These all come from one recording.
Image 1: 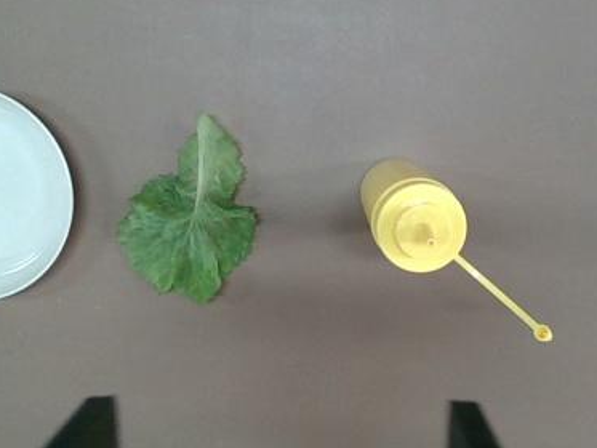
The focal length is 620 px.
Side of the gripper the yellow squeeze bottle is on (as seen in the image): right
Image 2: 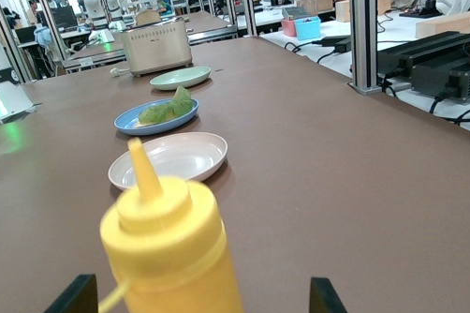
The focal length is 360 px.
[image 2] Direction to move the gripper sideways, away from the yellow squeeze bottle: right.
